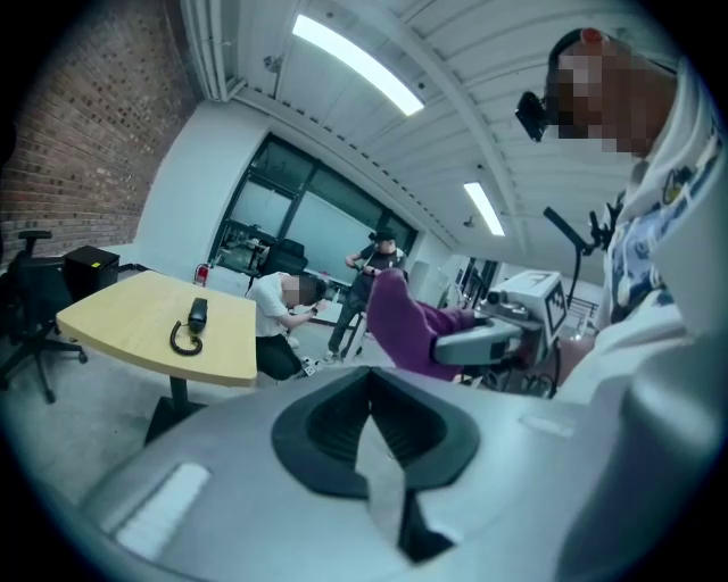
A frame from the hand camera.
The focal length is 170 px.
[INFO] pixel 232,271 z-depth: 226 centimeters
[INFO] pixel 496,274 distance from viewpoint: 505 centimeters
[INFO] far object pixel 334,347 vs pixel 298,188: Pixel 298,188
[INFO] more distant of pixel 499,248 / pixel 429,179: Pixel 499,248
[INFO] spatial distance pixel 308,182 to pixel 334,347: 256 centimeters
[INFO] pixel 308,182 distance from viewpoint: 251 centimeters
